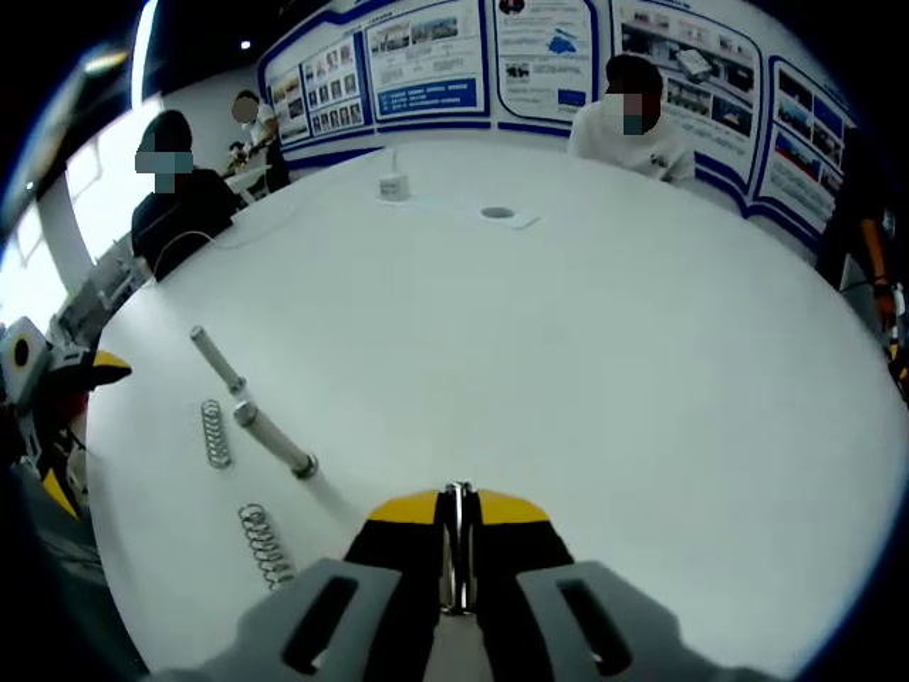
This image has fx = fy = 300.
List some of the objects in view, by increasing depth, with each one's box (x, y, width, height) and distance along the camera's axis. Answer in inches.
metal coil spring: [239, 503, 56, 88], 4.1 in
silver metal rod: [233, 401, 85, 78], 5.2 in
metal coil spring: [200, 399, 32, 70], 5.6 in
silver metal rod: [189, 325, 57, 70], 6.8 in

